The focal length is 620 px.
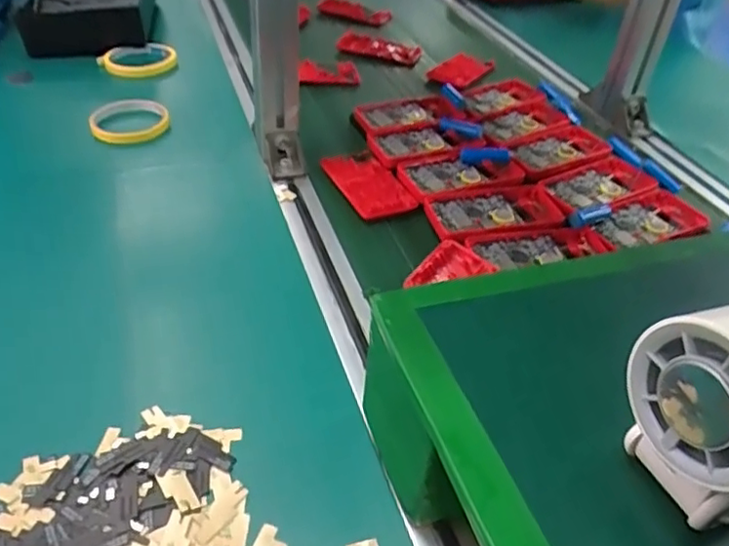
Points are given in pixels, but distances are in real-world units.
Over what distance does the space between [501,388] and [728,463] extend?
4.58 inches

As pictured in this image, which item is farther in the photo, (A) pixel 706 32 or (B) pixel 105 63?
(A) pixel 706 32

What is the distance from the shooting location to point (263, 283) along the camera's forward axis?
50.41 inches

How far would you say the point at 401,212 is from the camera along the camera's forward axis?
596 mm

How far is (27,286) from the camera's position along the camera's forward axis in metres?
1.189

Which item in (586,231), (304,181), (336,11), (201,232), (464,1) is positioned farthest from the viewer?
(201,232)

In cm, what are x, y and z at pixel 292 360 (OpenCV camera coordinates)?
(-16.0, 19.3, 136.7)

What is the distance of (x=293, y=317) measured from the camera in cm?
130.9

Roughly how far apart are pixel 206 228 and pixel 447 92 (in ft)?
2.031

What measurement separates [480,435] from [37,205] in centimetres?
100.9

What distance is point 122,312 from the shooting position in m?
1.291

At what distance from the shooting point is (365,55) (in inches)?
33.81

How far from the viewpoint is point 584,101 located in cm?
81.7

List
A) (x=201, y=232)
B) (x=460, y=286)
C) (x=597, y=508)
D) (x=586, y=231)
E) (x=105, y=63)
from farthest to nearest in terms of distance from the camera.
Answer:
(x=201, y=232) > (x=105, y=63) > (x=586, y=231) > (x=460, y=286) > (x=597, y=508)

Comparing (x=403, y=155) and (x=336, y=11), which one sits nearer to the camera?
(x=403, y=155)

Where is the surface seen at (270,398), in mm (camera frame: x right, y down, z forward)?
(-219, 293, 1443)

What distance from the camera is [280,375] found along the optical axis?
1.400m

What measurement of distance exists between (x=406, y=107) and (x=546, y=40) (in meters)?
0.491

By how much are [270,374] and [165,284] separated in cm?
31.8

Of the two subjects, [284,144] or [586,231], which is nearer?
[586,231]

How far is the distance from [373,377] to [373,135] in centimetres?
36.7

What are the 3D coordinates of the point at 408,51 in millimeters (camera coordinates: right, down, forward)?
(62, -314, 872)

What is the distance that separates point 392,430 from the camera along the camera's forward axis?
1.177 ft
